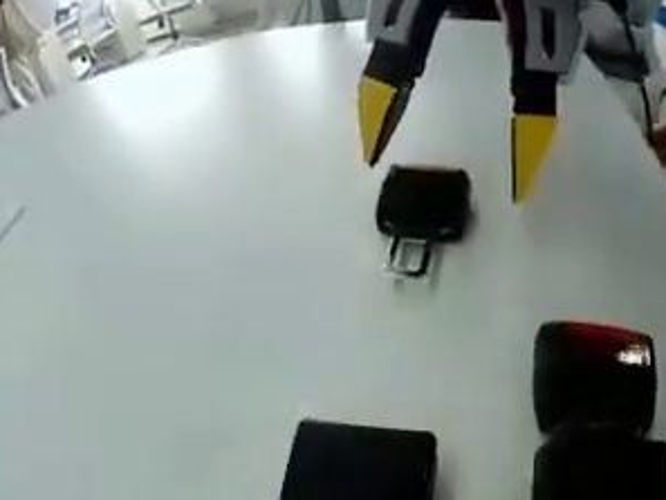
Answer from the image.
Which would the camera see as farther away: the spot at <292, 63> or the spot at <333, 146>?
the spot at <292, 63>

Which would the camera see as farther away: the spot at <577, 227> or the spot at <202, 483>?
the spot at <577, 227>

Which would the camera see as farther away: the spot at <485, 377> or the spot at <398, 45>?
the spot at <398, 45>

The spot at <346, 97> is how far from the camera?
43.7 cm

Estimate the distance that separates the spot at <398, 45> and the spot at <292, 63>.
35.4 cm

